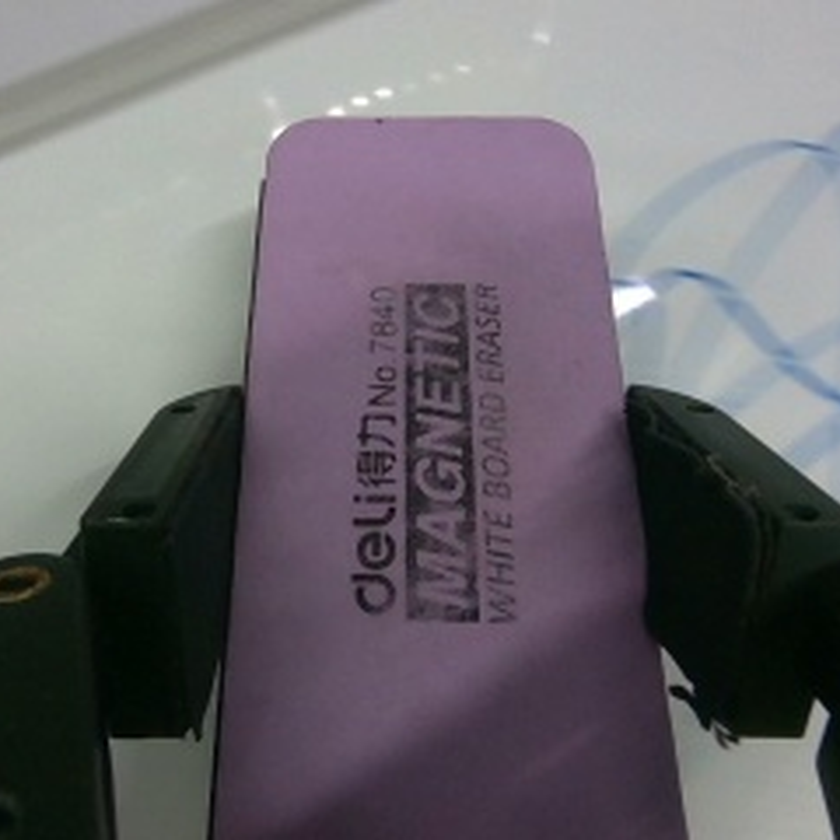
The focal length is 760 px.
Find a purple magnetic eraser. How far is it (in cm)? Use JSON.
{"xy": [446, 708], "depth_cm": 7.7}
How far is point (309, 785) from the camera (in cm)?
7.5
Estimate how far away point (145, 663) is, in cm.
7.2
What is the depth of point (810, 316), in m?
0.137
